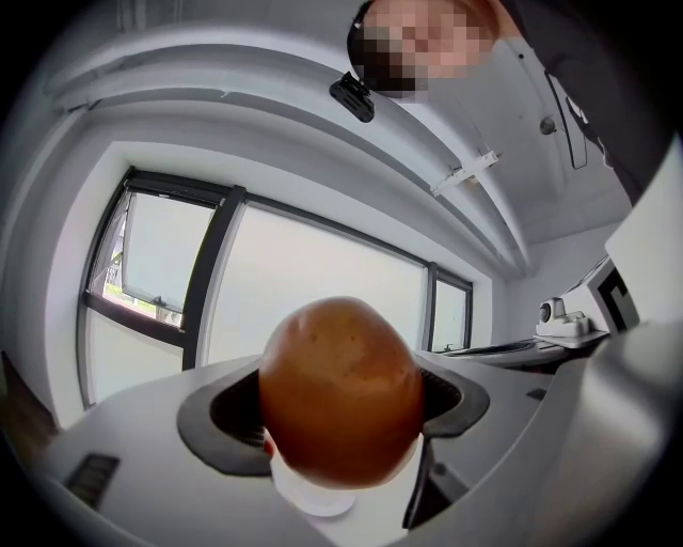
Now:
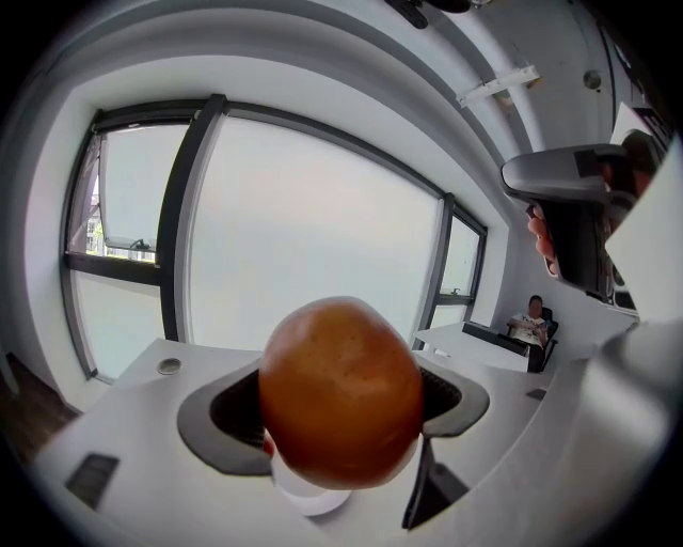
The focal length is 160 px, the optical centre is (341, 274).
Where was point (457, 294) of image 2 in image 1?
[450, 349]
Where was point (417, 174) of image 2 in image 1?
[403, 249]
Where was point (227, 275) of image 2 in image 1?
[243, 340]
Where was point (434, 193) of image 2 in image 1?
[418, 264]
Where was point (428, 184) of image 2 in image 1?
[412, 257]
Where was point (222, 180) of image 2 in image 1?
[243, 260]
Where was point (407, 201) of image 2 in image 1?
[395, 273]
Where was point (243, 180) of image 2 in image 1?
[261, 262]
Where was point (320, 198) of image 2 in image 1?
[323, 277]
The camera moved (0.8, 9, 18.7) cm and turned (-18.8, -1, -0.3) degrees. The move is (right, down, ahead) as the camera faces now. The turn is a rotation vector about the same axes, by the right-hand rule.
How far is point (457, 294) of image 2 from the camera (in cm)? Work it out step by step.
Match in image 1: (450, 349)
Lens distortion: too large to triangulate
Depth ≈ 142.1 cm
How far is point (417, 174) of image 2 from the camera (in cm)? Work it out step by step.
Match in image 1: (403, 249)
Lens distortion: too large to triangulate
Depth ≈ 95.2 cm
